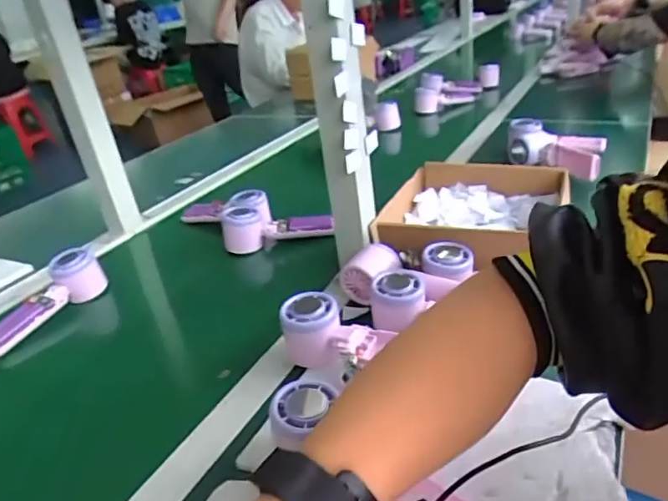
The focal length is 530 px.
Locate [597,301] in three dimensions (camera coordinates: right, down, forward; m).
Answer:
(0.128, 0.025, 0.253)

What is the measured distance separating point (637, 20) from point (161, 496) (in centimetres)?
136.3

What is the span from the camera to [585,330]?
0.873 feet

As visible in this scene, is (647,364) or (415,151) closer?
(647,364)

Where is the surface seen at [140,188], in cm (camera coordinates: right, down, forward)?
(-61.4, -19.8, 171.5)

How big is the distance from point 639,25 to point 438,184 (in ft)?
2.768

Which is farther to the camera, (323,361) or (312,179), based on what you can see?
(312,179)

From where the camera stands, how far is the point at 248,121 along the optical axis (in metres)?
1.474

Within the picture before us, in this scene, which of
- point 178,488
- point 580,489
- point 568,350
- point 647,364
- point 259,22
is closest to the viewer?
point 647,364

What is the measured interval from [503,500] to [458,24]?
2.660 m

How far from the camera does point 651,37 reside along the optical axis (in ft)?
4.101

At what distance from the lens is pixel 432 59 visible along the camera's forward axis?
2.232m

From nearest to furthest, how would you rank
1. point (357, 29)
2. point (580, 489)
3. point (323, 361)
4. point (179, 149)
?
point (580, 489), point (323, 361), point (357, 29), point (179, 149)

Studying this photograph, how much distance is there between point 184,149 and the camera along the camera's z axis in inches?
62.92

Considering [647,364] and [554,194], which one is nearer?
[647,364]

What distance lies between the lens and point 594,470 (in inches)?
15.02

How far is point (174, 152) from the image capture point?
1608mm

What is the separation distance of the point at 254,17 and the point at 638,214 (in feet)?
5.852

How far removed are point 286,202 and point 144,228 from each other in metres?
0.483

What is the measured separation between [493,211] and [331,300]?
31.7cm

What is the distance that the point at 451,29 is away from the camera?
2.512 m

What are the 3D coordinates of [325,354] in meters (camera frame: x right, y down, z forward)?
(-0.008, 0.097, 0.499)

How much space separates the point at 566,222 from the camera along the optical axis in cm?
28.7
